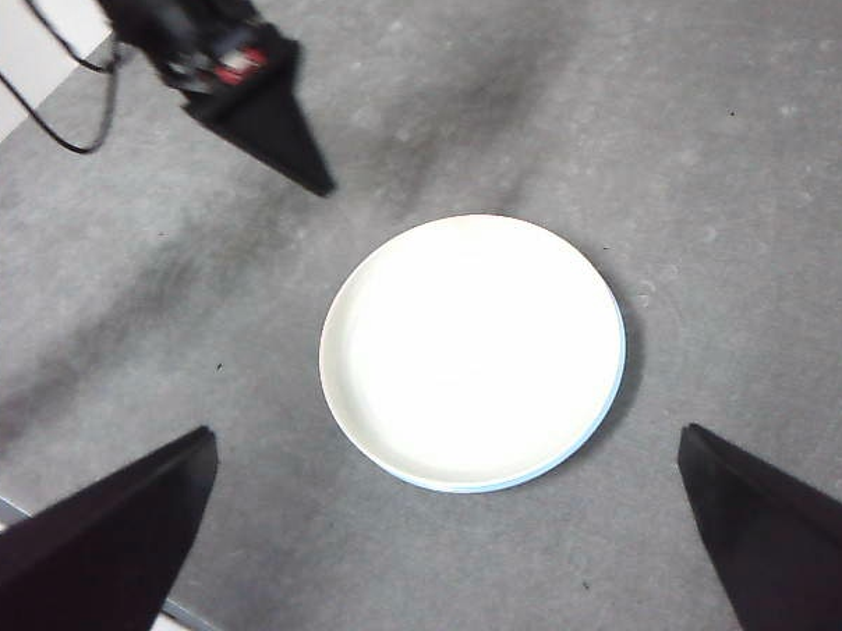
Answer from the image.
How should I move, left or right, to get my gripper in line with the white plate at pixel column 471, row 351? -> right
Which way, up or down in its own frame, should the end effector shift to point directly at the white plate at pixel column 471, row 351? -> down
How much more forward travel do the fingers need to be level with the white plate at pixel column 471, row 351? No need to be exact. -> 30 cm
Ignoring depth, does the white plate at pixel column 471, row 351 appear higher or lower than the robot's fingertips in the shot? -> higher
